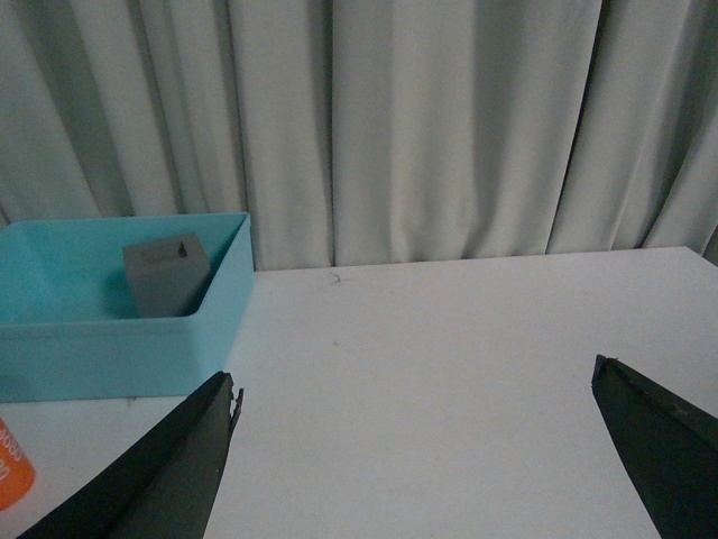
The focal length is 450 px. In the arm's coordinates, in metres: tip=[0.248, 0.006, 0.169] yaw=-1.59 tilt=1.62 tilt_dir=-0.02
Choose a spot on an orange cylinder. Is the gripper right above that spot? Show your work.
Orange cylinder: at (18, 483)
Where the gripper would land: below the image
Gap right in the image: about -0.289 m
Gap up in the image: about 0.159 m
Image right, in the arm's axes = (cos(yaw), sin(yaw)) = (cos(-1.59), sin(-1.59)) = (-0.019, -1.000)
Image up, in the arm's axes = (-sin(yaw), cos(yaw)) = (1.000, -0.019)
Move = gap right * image right + gap up * image up = -0.289 * (-0.019, -1.000) + 0.159 * (1.000, -0.019) = (0.164, 0.286) m
Goal = tip + move = (0.248, 0.006) + (0.164, 0.286) = (0.412, 0.292) m
Length of the move = sqrt(0.164^2 + 0.286^2) = 0.330 m
Lined up (within 0.02 m)? 0.330 >= 0.02, so no
